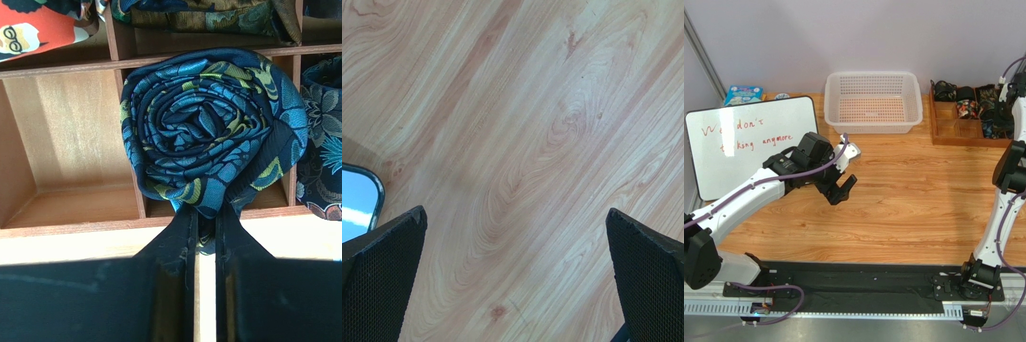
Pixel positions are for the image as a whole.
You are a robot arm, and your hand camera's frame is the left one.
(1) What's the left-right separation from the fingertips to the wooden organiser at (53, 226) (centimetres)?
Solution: Left 9.0 cm.
